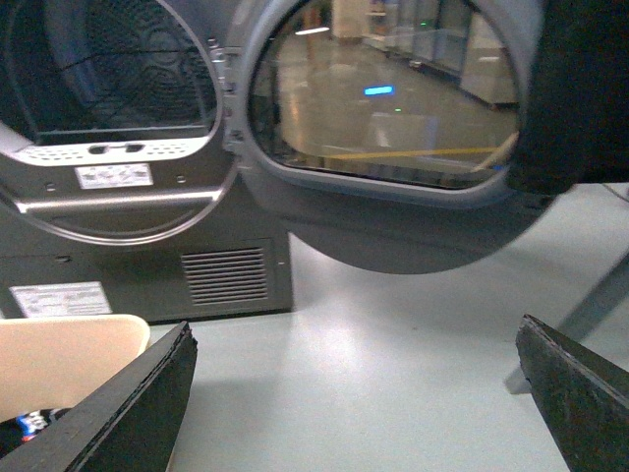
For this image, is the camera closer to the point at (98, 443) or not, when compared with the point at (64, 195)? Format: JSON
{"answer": true}

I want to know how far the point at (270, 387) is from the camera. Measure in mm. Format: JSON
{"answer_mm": 747}

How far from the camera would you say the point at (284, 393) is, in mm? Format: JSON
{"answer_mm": 735}

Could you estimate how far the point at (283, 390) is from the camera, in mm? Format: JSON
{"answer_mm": 742}

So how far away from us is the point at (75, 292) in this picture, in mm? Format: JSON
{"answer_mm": 796}

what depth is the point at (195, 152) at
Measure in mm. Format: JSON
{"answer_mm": 700}

